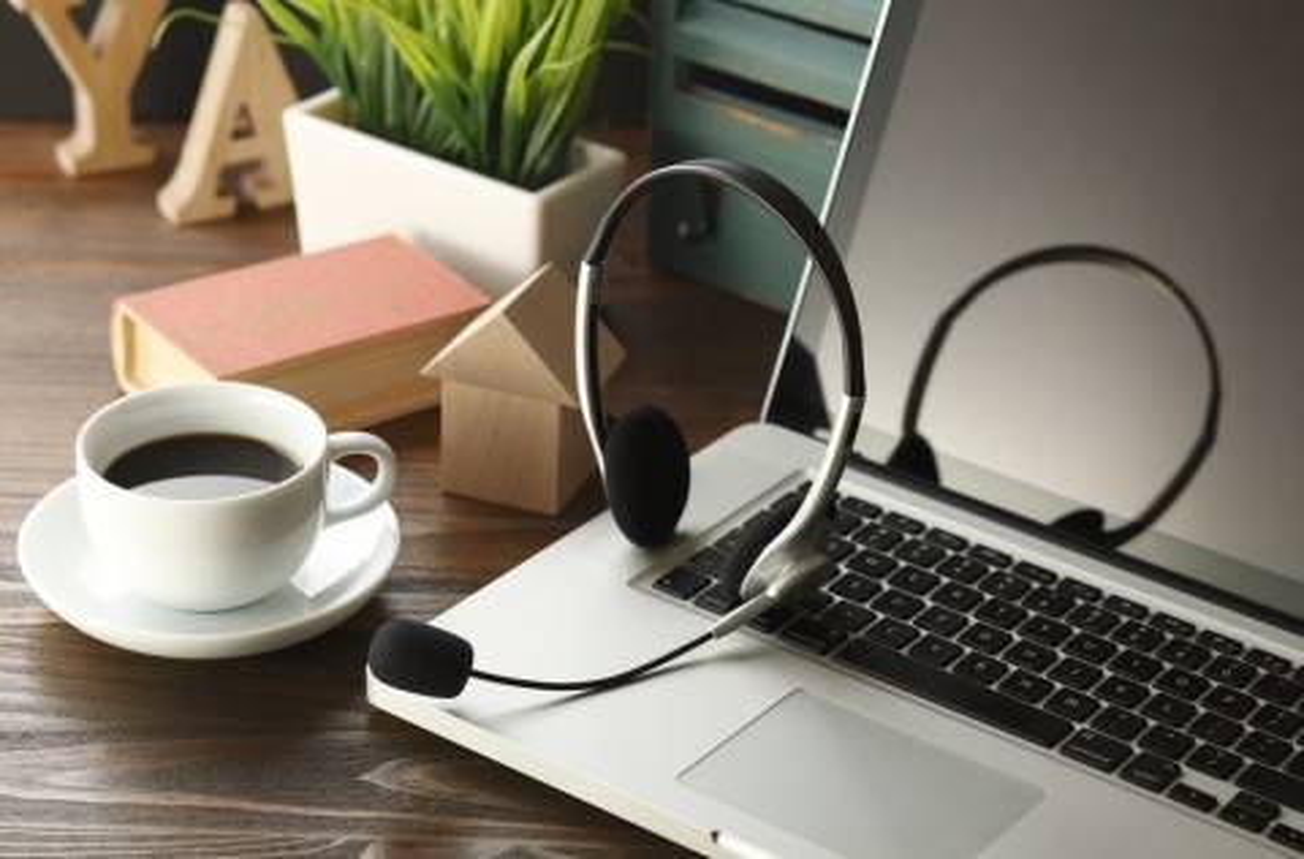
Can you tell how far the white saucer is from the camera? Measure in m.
1.31 m.
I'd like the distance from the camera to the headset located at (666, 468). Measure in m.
1.37 m.
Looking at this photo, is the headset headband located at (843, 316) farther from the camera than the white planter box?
No.
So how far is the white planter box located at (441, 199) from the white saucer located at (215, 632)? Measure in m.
0.32 m.
